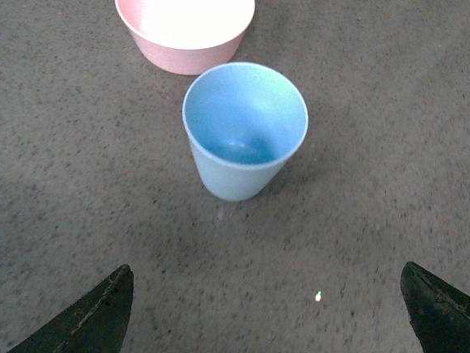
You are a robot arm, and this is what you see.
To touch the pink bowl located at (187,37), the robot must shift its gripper 6.3 centimeters to the left, 4.8 centimeters up and 29.7 centimeters forward.
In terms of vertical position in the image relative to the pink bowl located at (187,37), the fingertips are further down.
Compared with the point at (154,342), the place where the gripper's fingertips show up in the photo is higher.
